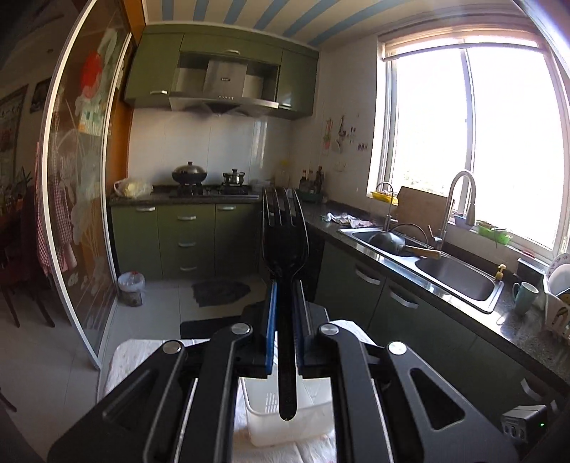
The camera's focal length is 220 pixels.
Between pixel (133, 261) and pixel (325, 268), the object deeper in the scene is pixel (133, 261).
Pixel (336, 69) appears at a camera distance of 1.57 m.
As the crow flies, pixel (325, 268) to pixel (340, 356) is 1.03 m.
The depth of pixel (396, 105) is 1.28 m.
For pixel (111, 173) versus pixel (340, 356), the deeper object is pixel (111, 173).
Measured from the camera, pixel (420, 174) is 1.22 m away.
